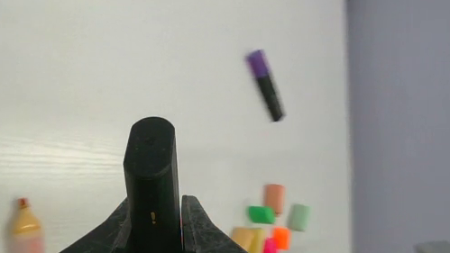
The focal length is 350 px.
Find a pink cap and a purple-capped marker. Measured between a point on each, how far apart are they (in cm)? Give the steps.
Pink cap: at (270, 248), depth ≈ 47.8 cm
Purple-capped marker: at (258, 62), depth ≈ 48.1 cm
Offset in the image plane ≈ 25.3 cm
Depth offset = 48.1 - 47.8 = 0.3 cm
Total distance = sqrt(offset in the image plane^2 + depth offset^2) = sqrt(25.3^2 + 0.3^2) = 25.3 cm
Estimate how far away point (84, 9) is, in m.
0.32
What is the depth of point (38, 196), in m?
0.29
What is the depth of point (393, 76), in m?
0.71
